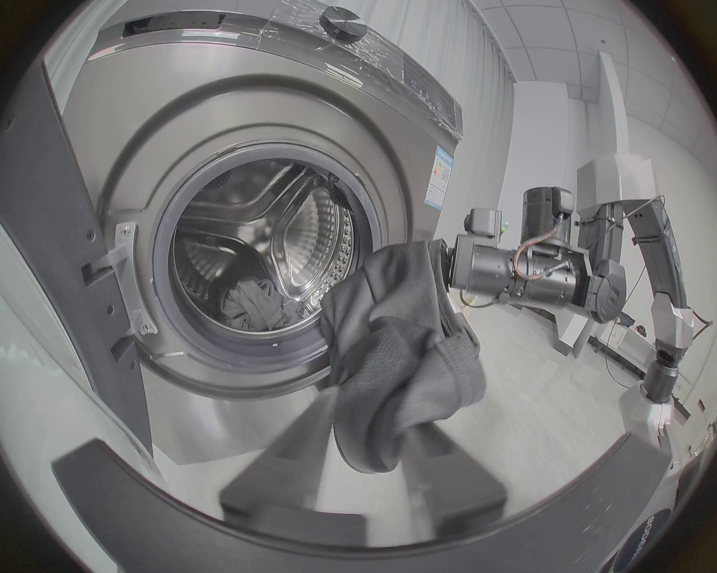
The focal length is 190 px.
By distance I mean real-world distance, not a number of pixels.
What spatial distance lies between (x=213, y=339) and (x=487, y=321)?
172.7 centimetres

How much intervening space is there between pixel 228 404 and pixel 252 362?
0.101 metres

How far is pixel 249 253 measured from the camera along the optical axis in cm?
45.2

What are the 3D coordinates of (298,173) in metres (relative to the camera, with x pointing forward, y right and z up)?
(0.449, -0.153, 0.293)

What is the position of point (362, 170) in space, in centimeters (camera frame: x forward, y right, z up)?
(24.0, 0.7, 15.8)

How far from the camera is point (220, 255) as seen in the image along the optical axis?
1.385 feet

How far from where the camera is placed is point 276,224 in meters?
0.457

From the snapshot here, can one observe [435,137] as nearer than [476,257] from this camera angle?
No

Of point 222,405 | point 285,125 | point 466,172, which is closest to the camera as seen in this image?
point 285,125

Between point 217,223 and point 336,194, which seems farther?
point 217,223

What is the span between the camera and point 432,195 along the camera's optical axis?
1.067 ft

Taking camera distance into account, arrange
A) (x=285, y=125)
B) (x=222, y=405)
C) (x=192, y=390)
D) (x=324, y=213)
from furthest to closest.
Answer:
(x=324, y=213), (x=222, y=405), (x=192, y=390), (x=285, y=125)

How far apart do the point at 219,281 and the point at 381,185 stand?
17.96 inches

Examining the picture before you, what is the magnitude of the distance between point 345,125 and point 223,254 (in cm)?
41.1

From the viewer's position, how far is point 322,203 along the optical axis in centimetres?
53.4

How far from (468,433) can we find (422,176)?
29.74 inches

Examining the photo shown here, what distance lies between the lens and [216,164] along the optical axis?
0.141 metres

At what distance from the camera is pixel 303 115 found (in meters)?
0.166

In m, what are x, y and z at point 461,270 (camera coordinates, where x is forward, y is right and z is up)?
(0.198, 0.115, 0.017)

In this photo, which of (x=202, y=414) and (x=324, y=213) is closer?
(x=202, y=414)

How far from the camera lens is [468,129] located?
1075 mm

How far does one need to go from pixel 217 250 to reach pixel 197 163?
34.1 cm

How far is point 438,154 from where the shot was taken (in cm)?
29.0
